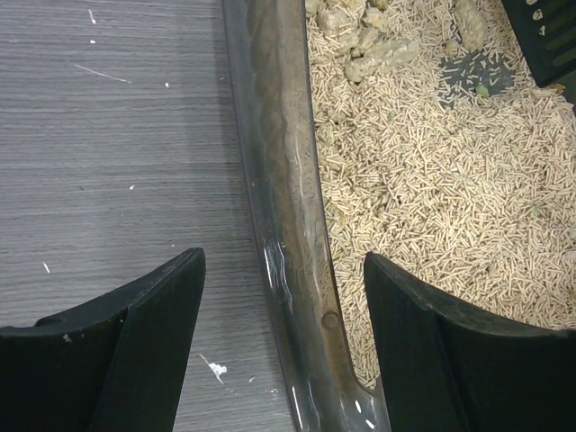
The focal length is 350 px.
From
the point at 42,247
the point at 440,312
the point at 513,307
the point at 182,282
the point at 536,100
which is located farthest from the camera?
the point at 536,100

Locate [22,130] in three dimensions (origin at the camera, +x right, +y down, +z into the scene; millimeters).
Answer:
(-165, -54, 216)

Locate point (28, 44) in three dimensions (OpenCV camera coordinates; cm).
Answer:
(-16.7, -11.1, 22.2)

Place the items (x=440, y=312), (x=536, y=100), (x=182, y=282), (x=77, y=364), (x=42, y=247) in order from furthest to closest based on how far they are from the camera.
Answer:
1. (x=536, y=100)
2. (x=42, y=247)
3. (x=182, y=282)
4. (x=440, y=312)
5. (x=77, y=364)

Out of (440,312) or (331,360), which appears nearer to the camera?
(440,312)

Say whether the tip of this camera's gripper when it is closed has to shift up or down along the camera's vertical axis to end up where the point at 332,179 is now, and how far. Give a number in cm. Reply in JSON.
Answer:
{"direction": "up", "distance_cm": 4.1}

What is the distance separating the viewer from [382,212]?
0.724ft

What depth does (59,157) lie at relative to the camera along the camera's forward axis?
0.713ft

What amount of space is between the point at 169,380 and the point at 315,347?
65mm

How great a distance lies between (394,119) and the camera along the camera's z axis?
0.739 feet

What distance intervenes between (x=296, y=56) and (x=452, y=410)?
0.133 meters

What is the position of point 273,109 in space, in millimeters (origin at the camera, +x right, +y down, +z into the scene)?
(-6, -46, 149)

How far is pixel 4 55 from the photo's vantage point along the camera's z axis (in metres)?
0.219

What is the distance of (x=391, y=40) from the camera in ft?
0.757

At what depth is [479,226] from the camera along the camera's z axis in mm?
231

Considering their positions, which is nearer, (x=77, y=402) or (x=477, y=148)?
(x=77, y=402)

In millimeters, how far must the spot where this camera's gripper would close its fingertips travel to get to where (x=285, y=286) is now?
15

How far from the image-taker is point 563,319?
0.232 metres

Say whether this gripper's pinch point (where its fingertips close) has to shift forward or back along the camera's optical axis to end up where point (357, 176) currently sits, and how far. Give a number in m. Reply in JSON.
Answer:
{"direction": "forward", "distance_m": 0.070}

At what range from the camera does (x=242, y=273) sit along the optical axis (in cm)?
22.5

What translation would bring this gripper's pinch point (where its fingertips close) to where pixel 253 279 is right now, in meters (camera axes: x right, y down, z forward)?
(-0.020, 0.023, 0.076)

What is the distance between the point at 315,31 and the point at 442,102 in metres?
0.099

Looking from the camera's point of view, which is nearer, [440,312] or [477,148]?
[440,312]

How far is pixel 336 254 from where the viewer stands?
0.219m

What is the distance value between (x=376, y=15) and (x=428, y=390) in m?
0.228

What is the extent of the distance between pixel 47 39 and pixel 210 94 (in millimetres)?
109

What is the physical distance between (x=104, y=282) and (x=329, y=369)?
0.147 meters
